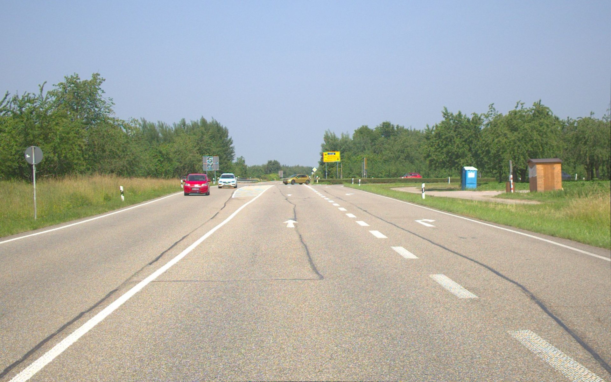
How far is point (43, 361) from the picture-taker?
917 centimetres

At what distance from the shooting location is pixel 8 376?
8.47m

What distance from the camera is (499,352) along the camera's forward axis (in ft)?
31.0

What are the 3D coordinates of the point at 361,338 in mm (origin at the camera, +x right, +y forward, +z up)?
(555, 10356, -1423)

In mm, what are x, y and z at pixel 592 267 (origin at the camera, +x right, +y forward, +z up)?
(4710, 17770, -1303)

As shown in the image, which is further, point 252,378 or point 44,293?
point 44,293

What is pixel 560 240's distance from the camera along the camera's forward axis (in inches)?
965

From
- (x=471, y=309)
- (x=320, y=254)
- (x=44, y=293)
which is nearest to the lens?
(x=471, y=309)

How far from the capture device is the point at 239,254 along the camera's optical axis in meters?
21.0

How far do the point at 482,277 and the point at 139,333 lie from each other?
7.07 m

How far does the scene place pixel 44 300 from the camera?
13.7 m

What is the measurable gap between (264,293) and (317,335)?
3.74 meters

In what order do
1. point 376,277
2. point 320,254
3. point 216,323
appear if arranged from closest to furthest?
1. point 216,323
2. point 376,277
3. point 320,254

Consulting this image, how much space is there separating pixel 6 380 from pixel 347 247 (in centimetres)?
1501

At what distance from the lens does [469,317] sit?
11.9 metres

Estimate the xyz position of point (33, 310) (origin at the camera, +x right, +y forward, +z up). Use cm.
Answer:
(-311, 1258, -141)

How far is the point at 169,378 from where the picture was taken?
27.6 ft

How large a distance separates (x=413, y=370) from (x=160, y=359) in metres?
2.17

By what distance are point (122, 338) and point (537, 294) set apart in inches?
234

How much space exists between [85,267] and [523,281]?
24.0ft

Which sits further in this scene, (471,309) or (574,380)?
(471,309)

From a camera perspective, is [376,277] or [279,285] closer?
[279,285]

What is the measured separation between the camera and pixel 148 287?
1494cm
